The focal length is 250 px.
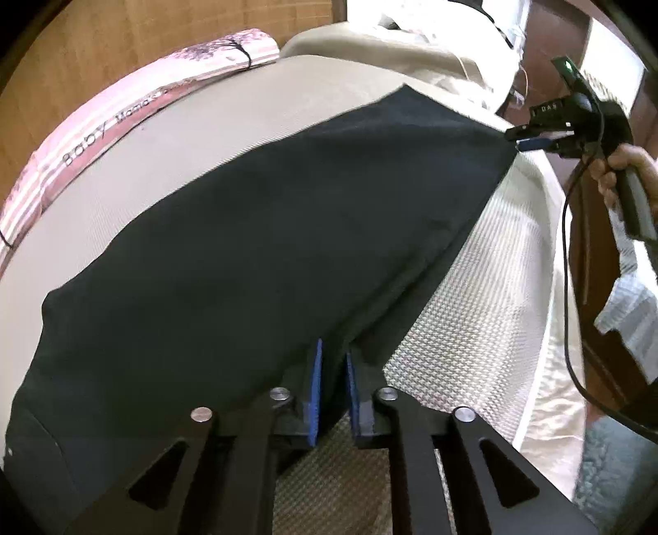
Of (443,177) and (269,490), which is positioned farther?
(443,177)

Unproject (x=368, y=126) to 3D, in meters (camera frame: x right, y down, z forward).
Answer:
(0.038, -0.152, 0.221)

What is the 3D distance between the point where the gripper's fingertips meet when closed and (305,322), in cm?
1.7

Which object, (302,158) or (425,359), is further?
(302,158)

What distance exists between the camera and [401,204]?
0.556 feet

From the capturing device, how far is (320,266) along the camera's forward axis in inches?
5.75

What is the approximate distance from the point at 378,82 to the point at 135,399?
1.655 ft

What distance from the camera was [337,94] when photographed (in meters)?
0.292

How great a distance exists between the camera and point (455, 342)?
0.123 meters

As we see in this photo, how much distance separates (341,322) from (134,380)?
0.131m

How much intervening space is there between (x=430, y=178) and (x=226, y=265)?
168 millimetres

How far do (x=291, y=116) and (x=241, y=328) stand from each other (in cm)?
25.3

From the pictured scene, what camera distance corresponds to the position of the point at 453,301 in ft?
0.448

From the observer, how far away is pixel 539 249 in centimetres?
16.0

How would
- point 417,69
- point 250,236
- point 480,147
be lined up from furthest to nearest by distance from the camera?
point 417,69, point 480,147, point 250,236

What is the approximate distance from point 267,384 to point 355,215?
117 millimetres

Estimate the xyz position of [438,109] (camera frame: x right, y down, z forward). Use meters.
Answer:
(0.147, -0.228, 0.265)

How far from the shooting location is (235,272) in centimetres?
14.4

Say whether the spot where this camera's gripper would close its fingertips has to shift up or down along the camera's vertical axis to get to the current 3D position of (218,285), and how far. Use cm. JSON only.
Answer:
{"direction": "up", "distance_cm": 3.0}

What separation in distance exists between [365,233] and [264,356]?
9.5cm

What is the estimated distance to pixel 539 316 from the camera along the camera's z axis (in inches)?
5.13

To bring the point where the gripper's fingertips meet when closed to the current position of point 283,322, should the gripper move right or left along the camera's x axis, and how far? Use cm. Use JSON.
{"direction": "left", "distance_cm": 2.5}

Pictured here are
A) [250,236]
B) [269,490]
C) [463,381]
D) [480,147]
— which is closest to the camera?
[269,490]

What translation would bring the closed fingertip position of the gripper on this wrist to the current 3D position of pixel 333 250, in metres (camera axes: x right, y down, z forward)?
(0.002, -0.051, 0.020)

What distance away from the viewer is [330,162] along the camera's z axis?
19.1 cm

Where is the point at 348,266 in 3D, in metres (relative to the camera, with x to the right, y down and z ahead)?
(0.010, -0.006, 0.146)

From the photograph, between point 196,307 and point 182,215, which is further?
point 182,215
